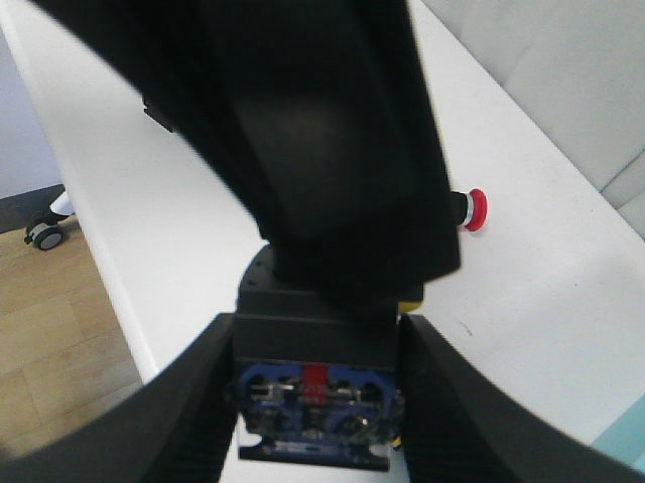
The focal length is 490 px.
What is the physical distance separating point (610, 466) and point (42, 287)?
1.173 metres

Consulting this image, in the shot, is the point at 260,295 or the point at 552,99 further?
the point at 552,99

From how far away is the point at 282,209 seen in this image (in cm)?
6.9

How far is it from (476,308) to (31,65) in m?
0.431

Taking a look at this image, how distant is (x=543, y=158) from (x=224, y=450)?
1.768 ft

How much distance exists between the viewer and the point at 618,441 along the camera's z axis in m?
0.361

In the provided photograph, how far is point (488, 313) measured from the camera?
419 mm

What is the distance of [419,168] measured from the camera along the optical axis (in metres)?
0.066

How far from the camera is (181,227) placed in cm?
38.1

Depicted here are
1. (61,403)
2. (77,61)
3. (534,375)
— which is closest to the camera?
(534,375)

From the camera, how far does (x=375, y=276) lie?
3.06 inches

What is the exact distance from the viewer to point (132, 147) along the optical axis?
41.0cm

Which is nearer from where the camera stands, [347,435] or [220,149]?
[220,149]

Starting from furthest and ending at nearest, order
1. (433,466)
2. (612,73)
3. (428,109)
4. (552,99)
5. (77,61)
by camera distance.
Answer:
(552,99), (612,73), (77,61), (433,466), (428,109)

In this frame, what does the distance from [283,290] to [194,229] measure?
0.295 metres

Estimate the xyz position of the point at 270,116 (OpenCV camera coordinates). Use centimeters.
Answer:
(-0.6, -1.4, 6.0)

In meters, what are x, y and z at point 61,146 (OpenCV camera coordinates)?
(-0.203, -0.066, 0.394)

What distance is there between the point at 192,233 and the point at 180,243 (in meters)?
0.012

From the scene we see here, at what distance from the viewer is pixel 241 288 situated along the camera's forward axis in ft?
0.336

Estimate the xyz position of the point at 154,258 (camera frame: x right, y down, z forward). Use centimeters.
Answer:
(-12.0, 2.1, 36.2)

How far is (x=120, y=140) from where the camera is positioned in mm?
410

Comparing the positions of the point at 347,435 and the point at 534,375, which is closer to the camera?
the point at 347,435

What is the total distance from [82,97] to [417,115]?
0.431 m
